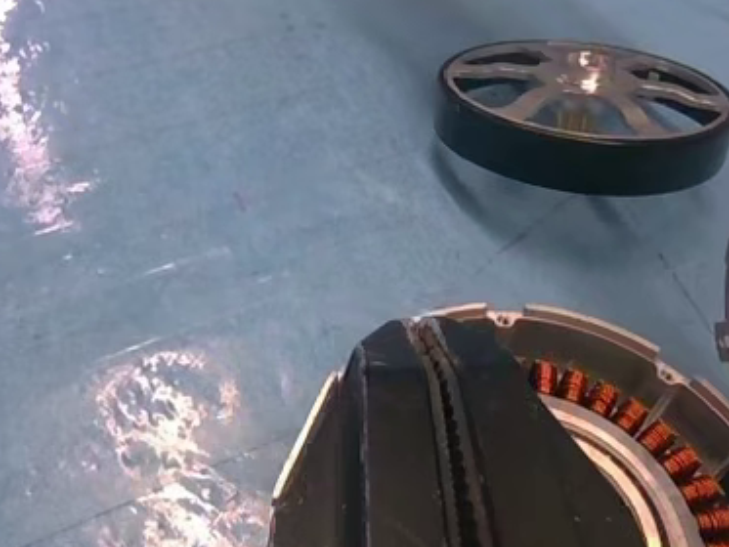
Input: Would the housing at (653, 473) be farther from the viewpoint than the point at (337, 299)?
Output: no
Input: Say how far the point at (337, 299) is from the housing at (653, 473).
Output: 87 millimetres
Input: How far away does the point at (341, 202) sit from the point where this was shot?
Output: 221 millimetres
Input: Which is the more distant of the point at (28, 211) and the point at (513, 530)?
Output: the point at (28, 211)
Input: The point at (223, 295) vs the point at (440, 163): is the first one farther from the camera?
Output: no
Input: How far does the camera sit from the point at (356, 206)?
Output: 221 millimetres
